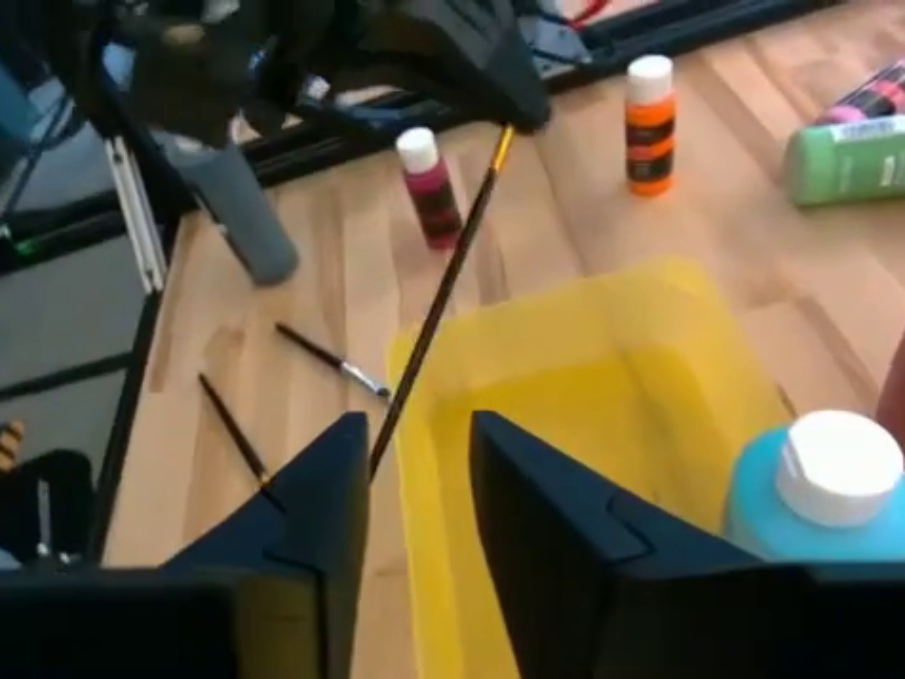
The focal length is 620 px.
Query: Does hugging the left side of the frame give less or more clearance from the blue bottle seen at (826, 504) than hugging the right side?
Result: more
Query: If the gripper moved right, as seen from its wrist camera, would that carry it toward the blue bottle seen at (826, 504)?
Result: yes
